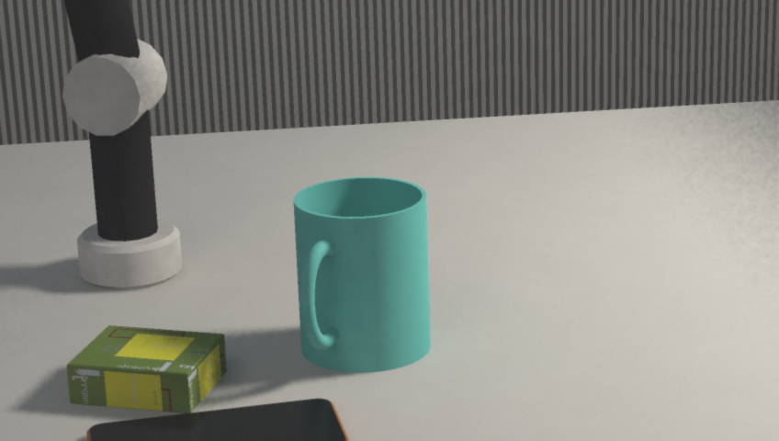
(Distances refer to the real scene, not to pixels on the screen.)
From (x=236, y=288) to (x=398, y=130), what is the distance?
438 mm

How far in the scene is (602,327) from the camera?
1.296 meters

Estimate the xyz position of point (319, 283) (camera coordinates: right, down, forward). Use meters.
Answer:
(-0.047, 0.042, 1.225)

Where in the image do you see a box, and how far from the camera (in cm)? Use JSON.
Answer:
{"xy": [147, 368], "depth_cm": 118.1}

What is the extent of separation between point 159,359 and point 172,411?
36 millimetres

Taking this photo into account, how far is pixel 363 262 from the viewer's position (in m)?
1.209

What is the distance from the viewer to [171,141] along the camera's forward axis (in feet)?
5.853

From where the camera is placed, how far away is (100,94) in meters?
1.353

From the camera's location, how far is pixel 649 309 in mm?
1326

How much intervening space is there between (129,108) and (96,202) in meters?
0.092

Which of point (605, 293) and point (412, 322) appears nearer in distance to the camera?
point (412, 322)

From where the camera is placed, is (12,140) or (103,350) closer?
(103,350)

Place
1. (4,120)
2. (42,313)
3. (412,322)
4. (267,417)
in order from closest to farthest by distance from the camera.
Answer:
(267,417) < (412,322) < (42,313) < (4,120)

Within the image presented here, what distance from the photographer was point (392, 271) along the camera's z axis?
1.217 m

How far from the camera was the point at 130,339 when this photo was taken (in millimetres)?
1229

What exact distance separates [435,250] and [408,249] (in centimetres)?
24.2

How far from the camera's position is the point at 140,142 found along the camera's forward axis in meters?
1.383

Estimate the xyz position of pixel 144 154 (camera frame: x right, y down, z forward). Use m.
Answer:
(-0.186, -0.050, 1.389)
